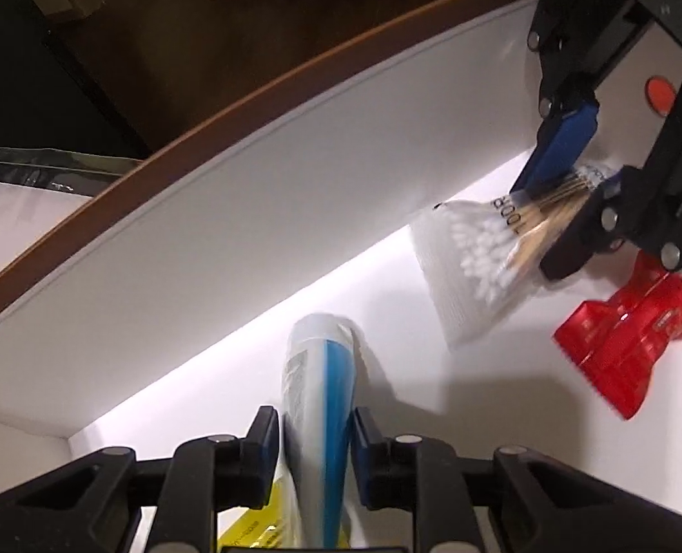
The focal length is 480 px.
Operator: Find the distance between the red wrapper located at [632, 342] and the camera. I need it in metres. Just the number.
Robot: 0.173
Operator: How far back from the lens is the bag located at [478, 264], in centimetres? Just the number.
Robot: 17.9
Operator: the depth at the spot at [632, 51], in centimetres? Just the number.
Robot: 17.2
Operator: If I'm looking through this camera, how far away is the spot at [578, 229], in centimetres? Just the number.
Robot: 15.4
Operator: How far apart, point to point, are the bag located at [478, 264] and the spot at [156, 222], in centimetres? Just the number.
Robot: 11.6
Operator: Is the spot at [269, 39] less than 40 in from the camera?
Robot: no
